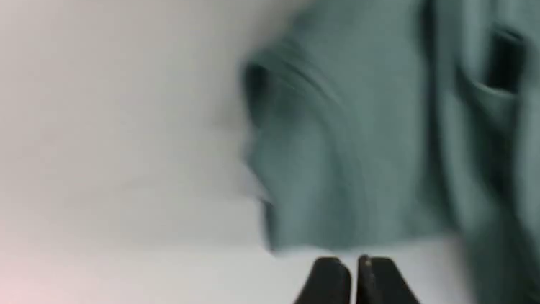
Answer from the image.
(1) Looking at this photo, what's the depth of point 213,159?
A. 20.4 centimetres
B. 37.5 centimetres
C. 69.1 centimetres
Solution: A.
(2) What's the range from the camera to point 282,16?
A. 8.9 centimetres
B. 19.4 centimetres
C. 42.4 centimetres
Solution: B.
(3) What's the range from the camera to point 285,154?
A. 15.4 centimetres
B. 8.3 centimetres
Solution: A.
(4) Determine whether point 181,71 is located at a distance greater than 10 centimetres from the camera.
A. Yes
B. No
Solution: A.
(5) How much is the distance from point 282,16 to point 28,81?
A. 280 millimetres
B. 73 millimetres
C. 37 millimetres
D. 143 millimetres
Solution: B.
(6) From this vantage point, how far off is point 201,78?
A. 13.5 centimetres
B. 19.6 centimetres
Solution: B.
